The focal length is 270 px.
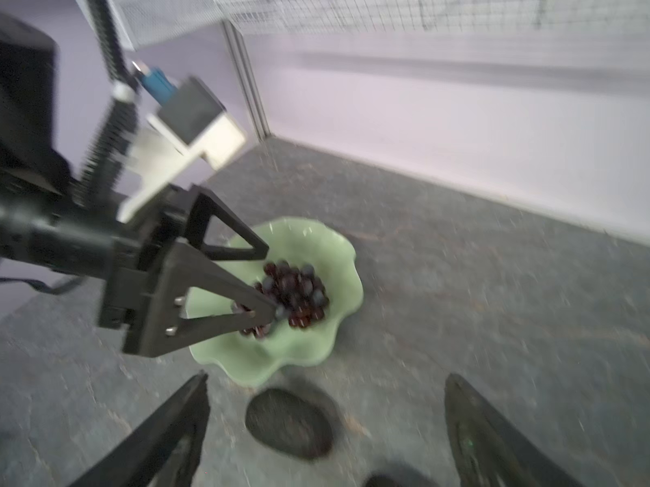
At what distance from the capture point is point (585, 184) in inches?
16.02

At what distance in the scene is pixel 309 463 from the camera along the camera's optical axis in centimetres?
28.1

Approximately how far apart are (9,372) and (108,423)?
8.52 inches

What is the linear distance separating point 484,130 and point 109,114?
505mm

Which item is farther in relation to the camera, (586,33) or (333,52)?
(333,52)

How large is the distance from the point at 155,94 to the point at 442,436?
359 millimetres

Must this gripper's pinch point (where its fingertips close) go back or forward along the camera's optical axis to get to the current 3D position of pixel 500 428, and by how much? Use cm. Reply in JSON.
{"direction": "back", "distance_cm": 2.6}

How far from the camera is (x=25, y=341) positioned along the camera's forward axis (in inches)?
17.31

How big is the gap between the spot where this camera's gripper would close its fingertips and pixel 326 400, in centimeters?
25.0

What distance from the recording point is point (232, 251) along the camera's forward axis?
26.4 cm

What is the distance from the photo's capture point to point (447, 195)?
1.650ft

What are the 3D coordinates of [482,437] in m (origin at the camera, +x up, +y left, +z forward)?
(-0.047, -0.041, 0.073)

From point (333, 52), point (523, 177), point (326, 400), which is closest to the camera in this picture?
point (326, 400)

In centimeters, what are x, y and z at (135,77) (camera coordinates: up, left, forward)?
(8.7, 10.6, 14.9)

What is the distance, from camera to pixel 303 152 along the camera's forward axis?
69.0 centimetres

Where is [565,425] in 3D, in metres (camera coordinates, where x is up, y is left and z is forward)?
(-0.164, -0.230, 0.268)

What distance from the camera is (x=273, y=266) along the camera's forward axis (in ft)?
1.246

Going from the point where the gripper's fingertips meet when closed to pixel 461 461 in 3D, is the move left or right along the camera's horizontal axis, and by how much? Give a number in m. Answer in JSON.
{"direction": "right", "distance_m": 0.042}

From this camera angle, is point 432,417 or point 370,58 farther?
point 370,58

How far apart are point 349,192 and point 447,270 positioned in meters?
0.244

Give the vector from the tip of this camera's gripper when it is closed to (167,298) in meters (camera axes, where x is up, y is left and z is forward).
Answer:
(0.019, 0.087, 0.057)

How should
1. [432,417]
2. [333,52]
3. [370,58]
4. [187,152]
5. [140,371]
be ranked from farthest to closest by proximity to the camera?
[333,52] > [370,58] > [140,371] > [432,417] > [187,152]

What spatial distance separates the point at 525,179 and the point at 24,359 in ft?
2.738

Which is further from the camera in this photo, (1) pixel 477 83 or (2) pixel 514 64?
(1) pixel 477 83

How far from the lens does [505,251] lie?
15.96 inches

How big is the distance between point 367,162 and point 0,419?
699 mm

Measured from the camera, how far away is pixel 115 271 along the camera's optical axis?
0.152m
